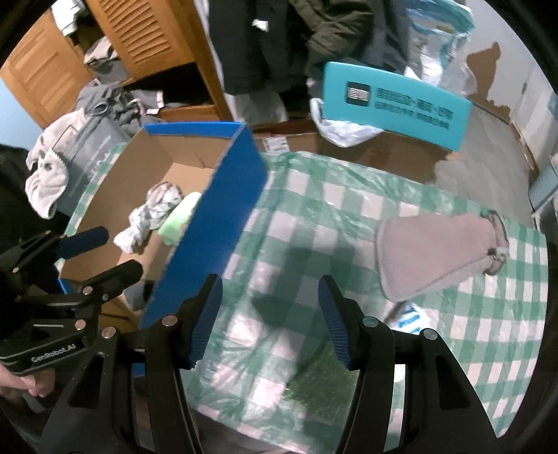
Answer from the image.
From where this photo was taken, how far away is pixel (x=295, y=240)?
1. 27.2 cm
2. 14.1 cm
1.
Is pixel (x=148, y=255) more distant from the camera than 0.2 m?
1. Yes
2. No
1.
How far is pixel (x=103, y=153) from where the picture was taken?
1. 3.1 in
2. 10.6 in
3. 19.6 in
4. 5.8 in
3.
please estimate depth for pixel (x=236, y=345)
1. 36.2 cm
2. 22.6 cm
2.
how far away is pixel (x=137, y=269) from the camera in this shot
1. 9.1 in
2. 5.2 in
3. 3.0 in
2.
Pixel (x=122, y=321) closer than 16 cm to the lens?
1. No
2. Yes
1.
